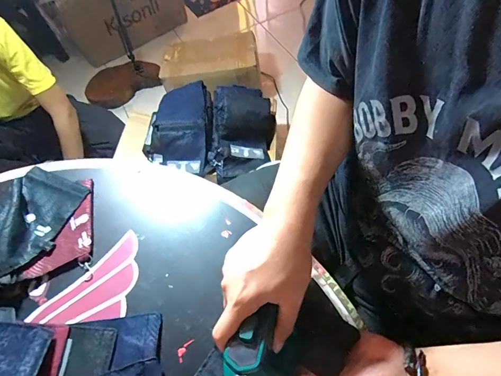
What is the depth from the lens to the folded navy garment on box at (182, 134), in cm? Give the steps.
Opposite edges: (199, 80), (198, 175)
Real span across the line of sight ~ 29.7 cm
Apparent span = sqrt((199 - 198)**2 + (175 - 80)**2) = 95 px
Focal length ~ 320 px
Depth = focal length * real span / apparent span = 320 * 29.7 / 95 = 100.0 cm
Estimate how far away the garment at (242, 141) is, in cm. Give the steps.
Opposite edges: (235, 85), (227, 182)
Real span across the line of sight ~ 28.8 cm
Apparent span = sqrt((235 - 227)**2 + (182 - 85)**2) = 97 px
Depth = focal length * real span / apparent span = 320 * 28.8 / 97 = 95.0 cm
